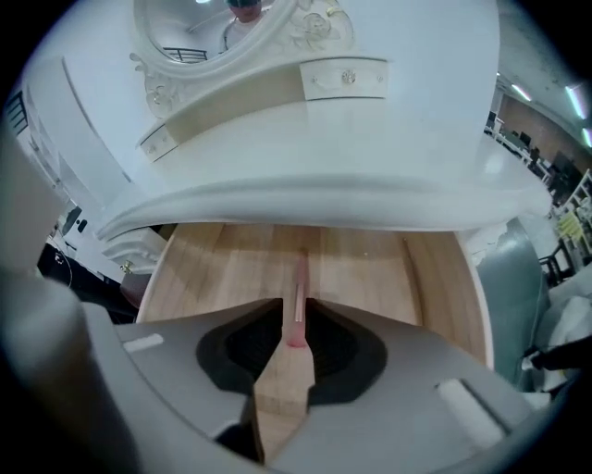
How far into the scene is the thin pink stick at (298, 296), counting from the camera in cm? About 16 cm
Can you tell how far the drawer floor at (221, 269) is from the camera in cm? About 20 cm
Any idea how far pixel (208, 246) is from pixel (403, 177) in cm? About 25 cm
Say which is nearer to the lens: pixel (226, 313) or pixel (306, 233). Pixel (226, 313)
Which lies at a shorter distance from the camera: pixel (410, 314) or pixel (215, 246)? Pixel (410, 314)
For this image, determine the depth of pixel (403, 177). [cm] About 6 cm
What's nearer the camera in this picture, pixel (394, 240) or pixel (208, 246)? Pixel (394, 240)
